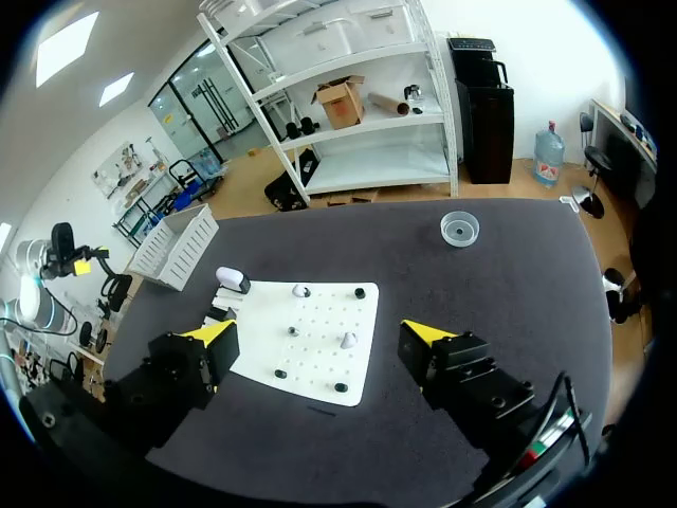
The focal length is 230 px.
- Would you say the board at (318, 365) sits under 40 centimetres away from the camera? Write 1 for yes and 0 for no.
- 1
- Which of the spot at pixel (253, 220) or the spot at pixel (475, 216) is the shorter distance from the camera?
- The spot at pixel (475, 216)
- Depth to the spot at pixel (307, 366), please. No need to be exact. Write numbers in words.
- Twenty-five centimetres
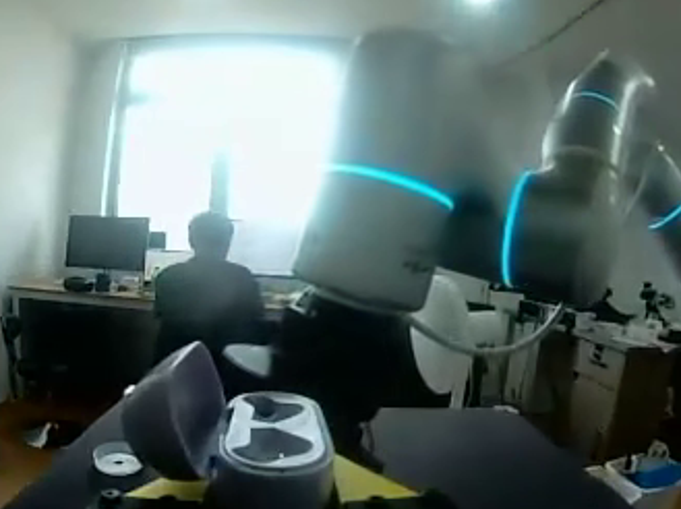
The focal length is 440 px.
- Would you say the spot at pixel (470, 452) sits under 90 centimetres away from the camera? Write 1 for yes and 0 for no.
- 1
- Which of the spot at pixel (110, 342) or the spot at pixel (3, 46) is the shorter distance from the camera?
- The spot at pixel (3, 46)
- Depth to the spot at pixel (208, 129), please. No need to be exact. Write numbers in words.
- Two hundred seventy-three centimetres
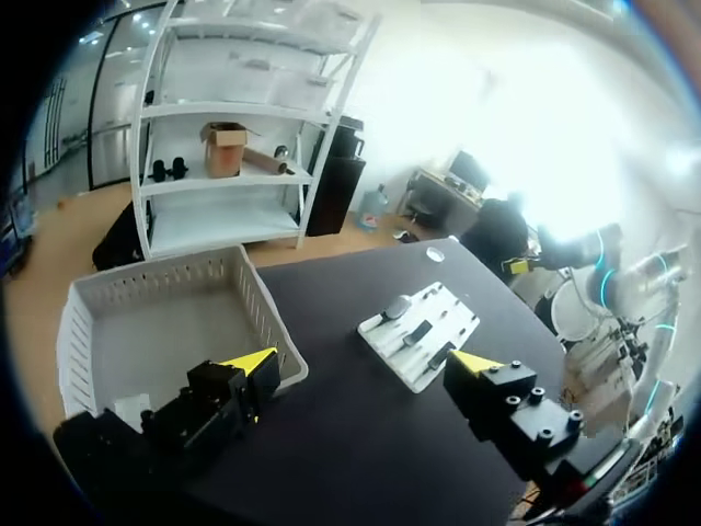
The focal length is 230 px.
- Would you say the box at (165, 318) sits under 10 centimetres away from the camera? Write 1 for yes and 0 for no.
- 0
- Which of the spot at pixel (497, 182) or the spot at pixel (294, 107) is the shorter distance from the camera?
- The spot at pixel (294, 107)
- Depth to the spot at pixel (544, 307), please. No need to be exact. Write numbers in words.
- One hundred thirty-two centimetres
